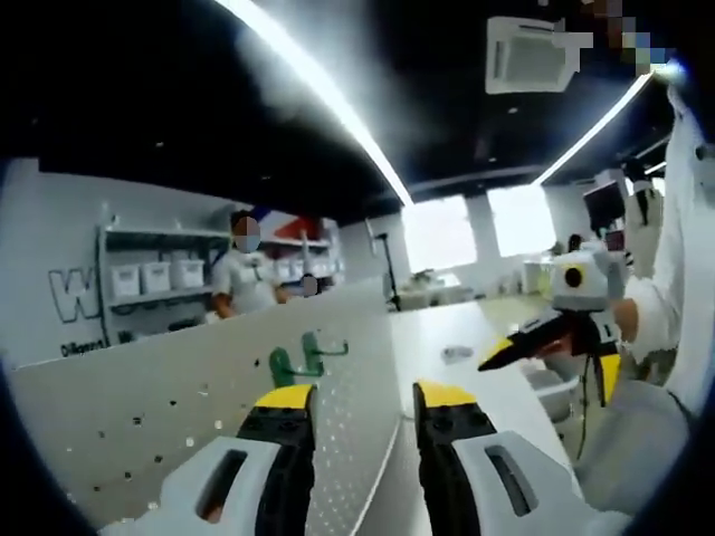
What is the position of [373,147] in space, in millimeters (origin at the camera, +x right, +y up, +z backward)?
(142, 1529, -2597)

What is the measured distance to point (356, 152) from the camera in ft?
10.112

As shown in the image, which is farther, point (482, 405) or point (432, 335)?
point (432, 335)

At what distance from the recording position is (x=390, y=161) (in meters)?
3.462

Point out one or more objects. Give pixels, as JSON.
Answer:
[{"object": "plate", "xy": [133, 413]}]

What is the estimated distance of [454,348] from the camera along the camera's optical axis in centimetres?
84.7

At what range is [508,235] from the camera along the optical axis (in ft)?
15.094

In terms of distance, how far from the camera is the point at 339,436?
24.3cm

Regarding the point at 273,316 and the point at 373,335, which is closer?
the point at 273,316

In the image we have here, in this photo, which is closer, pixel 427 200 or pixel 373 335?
pixel 373 335

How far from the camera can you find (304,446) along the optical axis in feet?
0.199

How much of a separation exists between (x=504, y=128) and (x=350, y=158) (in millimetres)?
2348

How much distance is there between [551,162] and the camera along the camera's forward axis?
327.9cm

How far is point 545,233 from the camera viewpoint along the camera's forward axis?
4318mm

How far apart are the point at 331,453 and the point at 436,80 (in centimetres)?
264.9

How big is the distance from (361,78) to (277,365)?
234.8 centimetres

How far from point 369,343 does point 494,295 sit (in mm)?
5259

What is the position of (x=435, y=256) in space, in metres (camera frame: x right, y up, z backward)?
(1.604, 0.393, -5.047)
